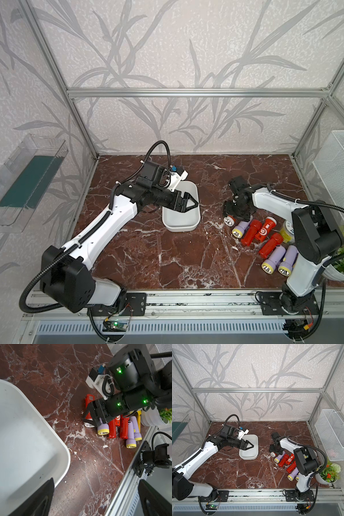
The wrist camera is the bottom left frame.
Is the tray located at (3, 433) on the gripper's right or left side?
left
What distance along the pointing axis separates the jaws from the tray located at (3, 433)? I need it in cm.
13.8
